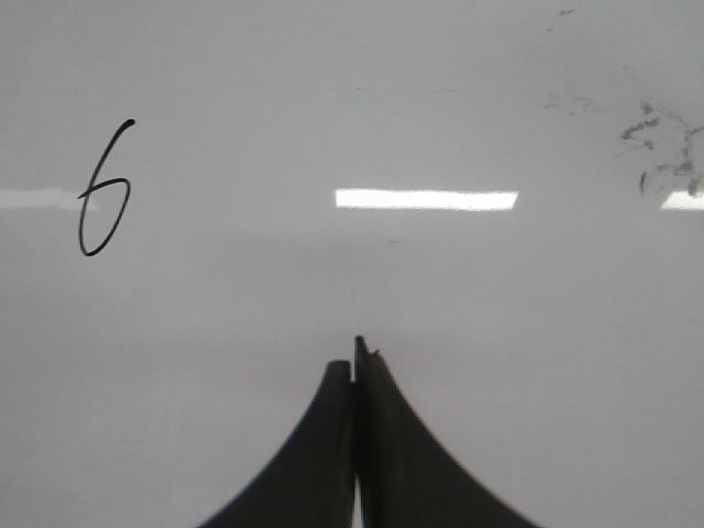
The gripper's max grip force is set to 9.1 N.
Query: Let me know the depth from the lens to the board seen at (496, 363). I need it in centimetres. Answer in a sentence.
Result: The board seen at (496, 363) sits 36.1 centimetres from the camera.
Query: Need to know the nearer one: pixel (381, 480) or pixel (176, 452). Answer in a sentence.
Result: Looking at pixel (381, 480) and pixel (176, 452), the camera sits closer to pixel (381, 480).
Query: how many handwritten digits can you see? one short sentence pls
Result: There is one handwritten digit.
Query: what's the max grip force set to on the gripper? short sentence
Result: The gripper's max grip force is set to 9.1 N.
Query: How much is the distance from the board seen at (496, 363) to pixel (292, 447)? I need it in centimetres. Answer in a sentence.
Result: Going straight from the board seen at (496, 363) to pixel (292, 447) covers 30.4 centimetres.
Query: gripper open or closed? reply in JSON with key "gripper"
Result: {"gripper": "closed"}
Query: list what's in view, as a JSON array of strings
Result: ["white glossy board", "handwritten black 6", "dark smudges", "light reflections", "dark gripper fingers"]
